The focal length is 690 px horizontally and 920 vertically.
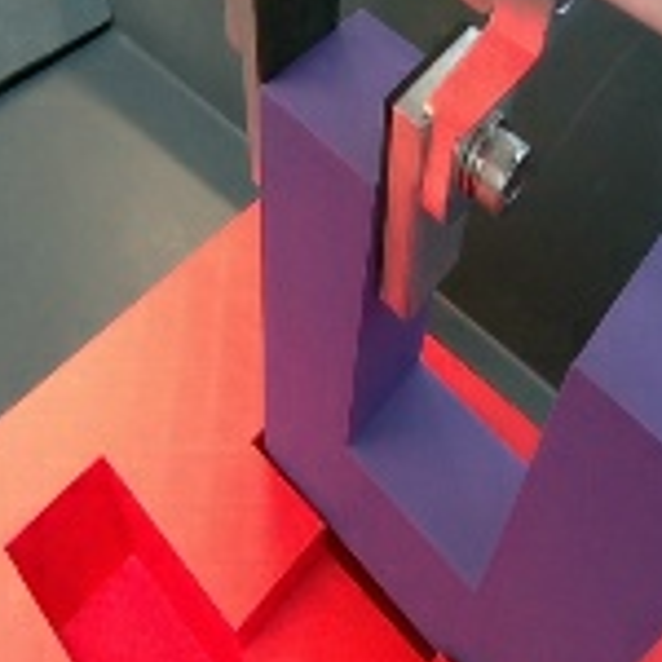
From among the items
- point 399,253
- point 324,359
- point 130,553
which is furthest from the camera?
point 130,553

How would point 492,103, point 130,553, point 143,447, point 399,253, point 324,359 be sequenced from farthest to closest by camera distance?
point 130,553
point 143,447
point 324,359
point 399,253
point 492,103

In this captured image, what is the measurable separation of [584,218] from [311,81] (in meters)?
0.16

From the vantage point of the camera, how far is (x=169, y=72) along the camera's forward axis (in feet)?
1.34

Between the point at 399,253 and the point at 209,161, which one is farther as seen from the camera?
the point at 209,161

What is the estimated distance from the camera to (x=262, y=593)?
0.602 ft

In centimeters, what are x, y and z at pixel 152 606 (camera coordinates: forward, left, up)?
(22.9, 6.0, -7.0)

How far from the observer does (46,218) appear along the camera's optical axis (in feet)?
1.12

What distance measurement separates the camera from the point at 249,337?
23.1cm

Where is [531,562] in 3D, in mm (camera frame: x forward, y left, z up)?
(141, -41, -36)

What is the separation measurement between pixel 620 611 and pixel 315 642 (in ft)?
0.28

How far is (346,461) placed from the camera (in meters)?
0.18

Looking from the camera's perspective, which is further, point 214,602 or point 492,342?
point 492,342

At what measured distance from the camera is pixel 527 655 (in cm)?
15.6

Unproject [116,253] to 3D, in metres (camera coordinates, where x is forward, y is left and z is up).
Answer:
(0.328, 0.103, 0.028)

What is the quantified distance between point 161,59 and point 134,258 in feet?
0.41

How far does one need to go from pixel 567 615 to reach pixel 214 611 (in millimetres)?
94

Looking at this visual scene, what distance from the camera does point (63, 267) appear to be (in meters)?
0.32

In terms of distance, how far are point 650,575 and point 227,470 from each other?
0.12 metres

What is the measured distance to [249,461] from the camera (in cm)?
20.6

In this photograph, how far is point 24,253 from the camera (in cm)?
32.8

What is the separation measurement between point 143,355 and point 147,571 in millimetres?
57

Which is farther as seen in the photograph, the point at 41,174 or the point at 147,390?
the point at 41,174
